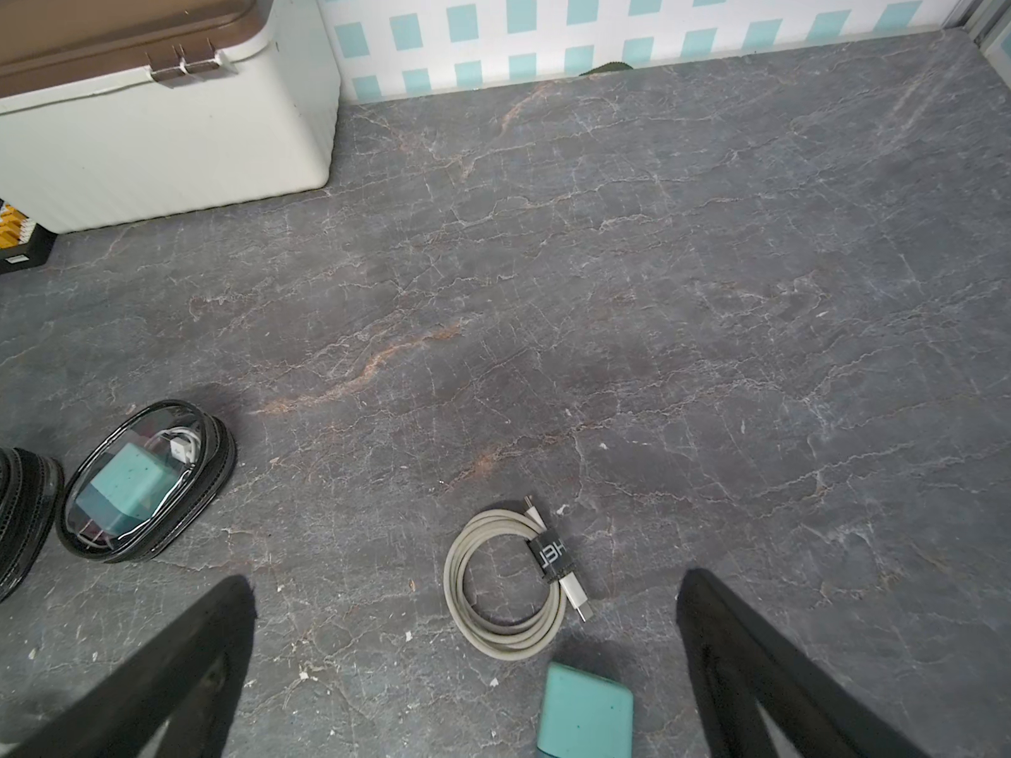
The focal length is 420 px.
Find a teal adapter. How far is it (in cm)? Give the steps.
Pixel: (582, 714)
Edges: (542, 709), (633, 712)
Apparent span = sqrt((633 - 542)**2 + (712 - 709)**2) = 91 px
True span ~ 4.3 cm
Depth = focal length * true span / apparent span = 420 * 4.3 / 91 = 19.8 cm
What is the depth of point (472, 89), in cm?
44.7
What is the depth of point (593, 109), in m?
0.408
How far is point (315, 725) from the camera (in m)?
0.237
